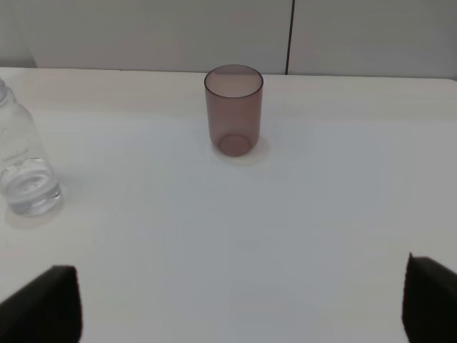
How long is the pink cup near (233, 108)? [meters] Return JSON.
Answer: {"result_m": 0.115}
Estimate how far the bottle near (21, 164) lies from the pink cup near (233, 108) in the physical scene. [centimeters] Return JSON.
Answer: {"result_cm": 23.3}
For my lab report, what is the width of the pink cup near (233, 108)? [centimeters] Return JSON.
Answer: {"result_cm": 6.5}
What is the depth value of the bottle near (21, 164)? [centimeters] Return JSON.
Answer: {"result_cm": 45.1}
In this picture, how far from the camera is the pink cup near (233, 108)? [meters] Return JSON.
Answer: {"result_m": 0.500}
